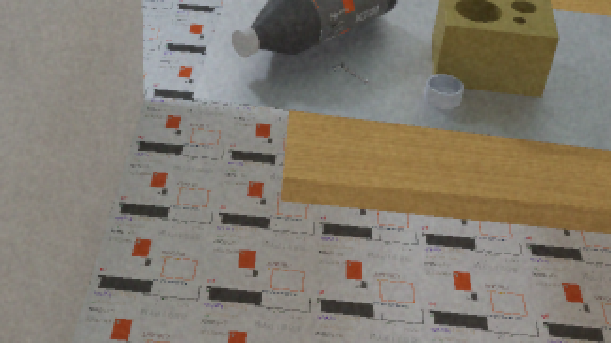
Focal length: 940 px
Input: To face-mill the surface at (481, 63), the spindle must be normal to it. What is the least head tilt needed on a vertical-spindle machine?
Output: 90°.
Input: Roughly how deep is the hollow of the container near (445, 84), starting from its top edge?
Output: 1.4 centimetres.
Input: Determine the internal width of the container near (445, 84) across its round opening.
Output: 3.3 centimetres.
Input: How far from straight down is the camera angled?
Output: 50°.
